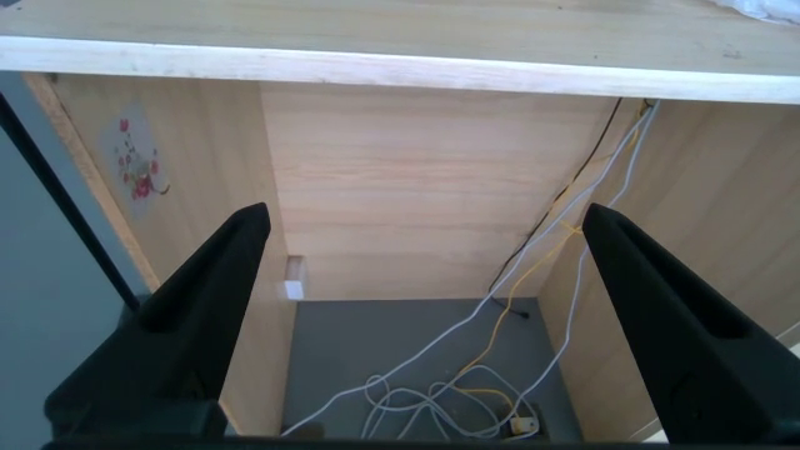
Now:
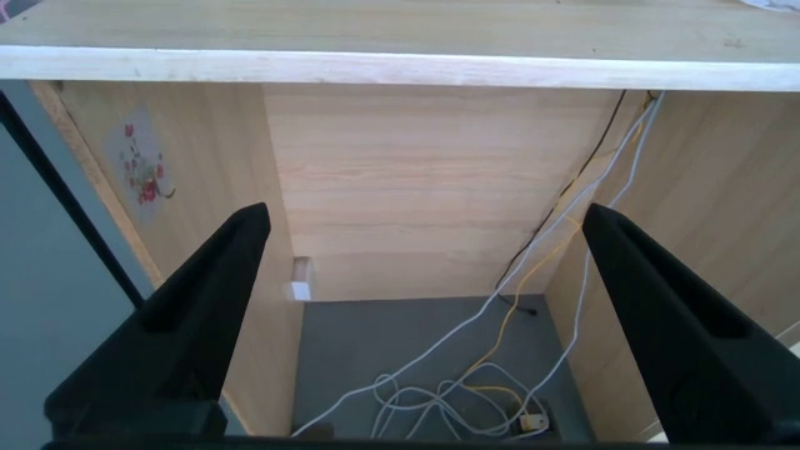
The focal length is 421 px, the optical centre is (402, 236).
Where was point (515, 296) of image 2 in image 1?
[508, 299]
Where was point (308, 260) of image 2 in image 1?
[301, 259]
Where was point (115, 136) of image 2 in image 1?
[110, 131]
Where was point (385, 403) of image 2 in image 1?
[376, 404]
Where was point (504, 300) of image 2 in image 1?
[497, 303]
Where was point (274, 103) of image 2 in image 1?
[271, 101]
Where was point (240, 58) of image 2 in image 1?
[240, 55]
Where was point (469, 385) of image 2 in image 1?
[460, 387]
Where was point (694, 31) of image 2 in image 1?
[694, 41]
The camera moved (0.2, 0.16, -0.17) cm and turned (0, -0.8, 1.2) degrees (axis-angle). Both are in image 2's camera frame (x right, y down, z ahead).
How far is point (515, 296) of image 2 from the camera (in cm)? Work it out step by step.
In image 1: (508, 299)
Lens distortion: small
Without the rotation = (508, 299) rotated by (0, 0.8, -1.2) degrees = (516, 297)
Parallax in x = 516 − 515 = 1 px, too small to triangulate
Depth by eye ≈ 127.1 cm
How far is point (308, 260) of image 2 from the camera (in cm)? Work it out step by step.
In image 1: (301, 259)
Lens distortion: small
Without the rotation = (301, 259) rotated by (0, 0.8, -1.2) degrees = (308, 261)
Parallax in y = 261 − 260 = 1 px, too small to triangulate
Depth by eye ≈ 105.9 cm
